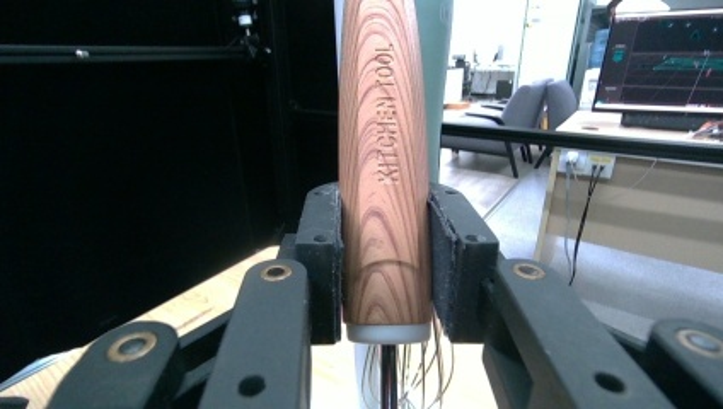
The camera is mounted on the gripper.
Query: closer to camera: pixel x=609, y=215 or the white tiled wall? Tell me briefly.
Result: I don't see any white tiled wall in this image.
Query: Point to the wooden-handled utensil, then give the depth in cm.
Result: x=384, y=171, 9 centimetres
